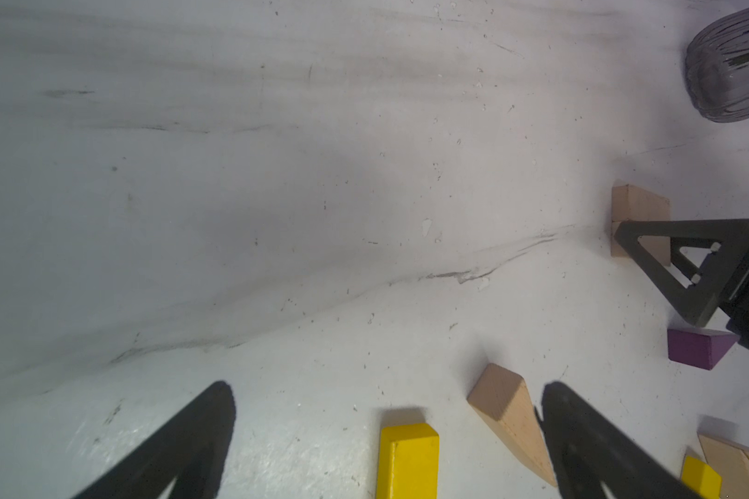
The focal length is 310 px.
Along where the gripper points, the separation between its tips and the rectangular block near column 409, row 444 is 3.4 cm.
